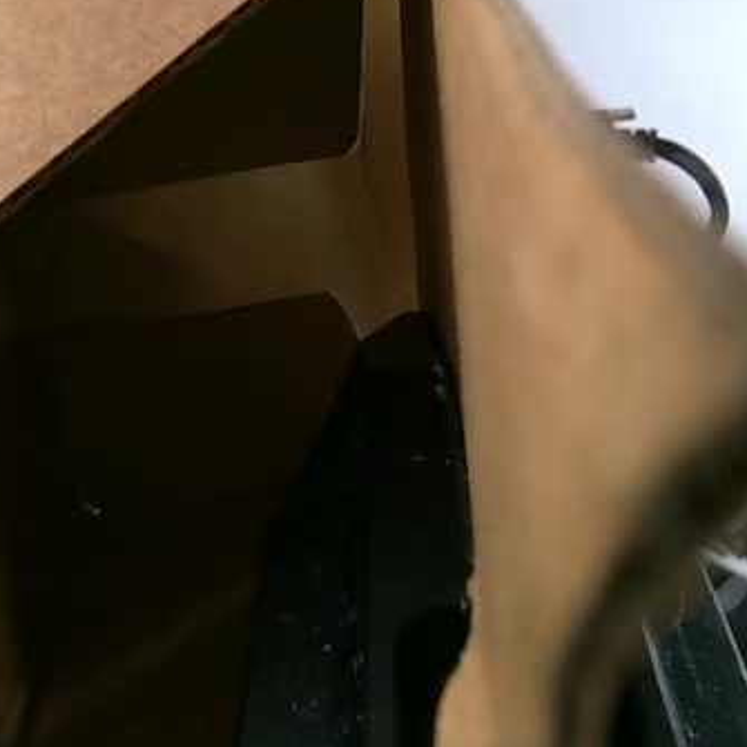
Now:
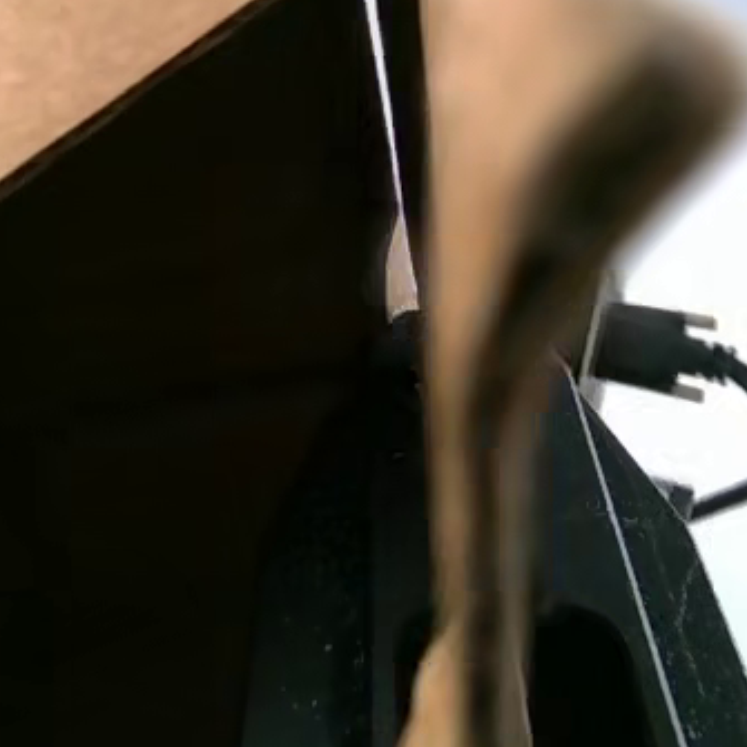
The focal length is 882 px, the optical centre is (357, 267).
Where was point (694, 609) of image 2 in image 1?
on the gripper
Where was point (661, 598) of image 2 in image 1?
on the gripper
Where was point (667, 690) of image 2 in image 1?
on the gripper
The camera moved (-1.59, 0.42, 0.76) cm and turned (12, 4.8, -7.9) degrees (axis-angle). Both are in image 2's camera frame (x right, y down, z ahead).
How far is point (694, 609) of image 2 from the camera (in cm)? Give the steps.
Match in image 1: it moves with the camera, so can't triangulate
Depth by eye ≈ 6.2 cm
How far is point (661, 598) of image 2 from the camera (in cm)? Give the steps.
Match in image 1: it moves with the camera, so can't triangulate
Depth by eye ≈ 6.2 cm
